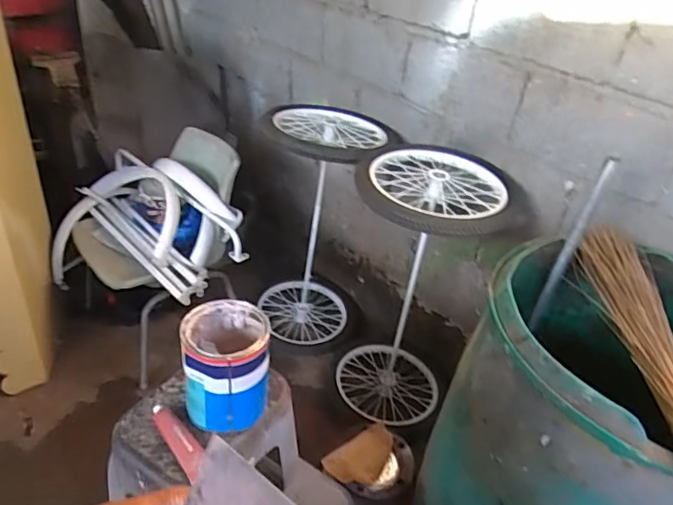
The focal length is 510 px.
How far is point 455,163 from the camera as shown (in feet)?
4.84

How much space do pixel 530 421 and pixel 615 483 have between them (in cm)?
15.1

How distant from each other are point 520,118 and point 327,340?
1110 millimetres

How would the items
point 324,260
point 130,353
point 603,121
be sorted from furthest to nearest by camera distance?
point 324,260
point 130,353
point 603,121

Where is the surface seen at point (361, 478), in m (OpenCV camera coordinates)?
(0.071, 0.649, 1.473)

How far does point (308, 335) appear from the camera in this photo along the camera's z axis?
2.06m

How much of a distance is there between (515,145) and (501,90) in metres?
0.15

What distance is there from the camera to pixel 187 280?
1604 mm

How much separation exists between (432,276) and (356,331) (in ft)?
1.39

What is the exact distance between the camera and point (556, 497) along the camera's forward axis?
879 mm

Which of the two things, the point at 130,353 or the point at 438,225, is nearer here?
the point at 438,225

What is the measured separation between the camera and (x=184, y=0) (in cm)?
226.0

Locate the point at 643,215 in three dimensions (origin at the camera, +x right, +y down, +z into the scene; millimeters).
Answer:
(729, -87, 1217)

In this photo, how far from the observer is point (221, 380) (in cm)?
91.5

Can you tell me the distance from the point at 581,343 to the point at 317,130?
38.95 inches

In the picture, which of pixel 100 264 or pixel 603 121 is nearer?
pixel 603 121

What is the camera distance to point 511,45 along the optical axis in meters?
1.30

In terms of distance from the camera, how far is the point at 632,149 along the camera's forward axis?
1.18 m

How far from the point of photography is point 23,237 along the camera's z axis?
5.961ft

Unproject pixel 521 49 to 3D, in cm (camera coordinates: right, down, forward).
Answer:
(46.1, -50.3, 127.4)

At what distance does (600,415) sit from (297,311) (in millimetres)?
1445

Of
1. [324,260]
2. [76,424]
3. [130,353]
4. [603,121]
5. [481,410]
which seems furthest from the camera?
[324,260]

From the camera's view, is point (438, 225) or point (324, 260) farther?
point (324, 260)
